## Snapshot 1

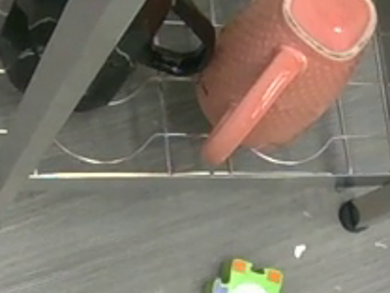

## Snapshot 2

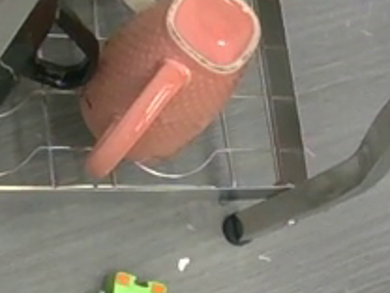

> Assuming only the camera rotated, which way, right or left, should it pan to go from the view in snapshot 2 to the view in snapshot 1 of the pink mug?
Left.
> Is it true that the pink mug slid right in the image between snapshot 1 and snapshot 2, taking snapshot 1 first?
No.
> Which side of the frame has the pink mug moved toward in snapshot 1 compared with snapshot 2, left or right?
Right.
